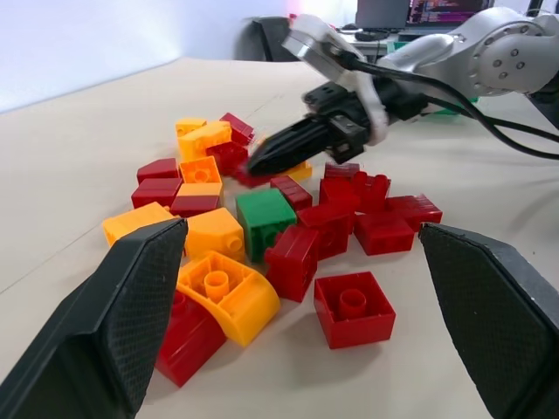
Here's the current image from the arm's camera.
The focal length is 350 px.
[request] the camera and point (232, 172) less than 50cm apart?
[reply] yes
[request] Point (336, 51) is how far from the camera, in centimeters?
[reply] 22.9cm
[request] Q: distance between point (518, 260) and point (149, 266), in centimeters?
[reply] 7.8cm
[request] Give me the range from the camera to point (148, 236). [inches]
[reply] 3.1in
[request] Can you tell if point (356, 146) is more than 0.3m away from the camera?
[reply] no
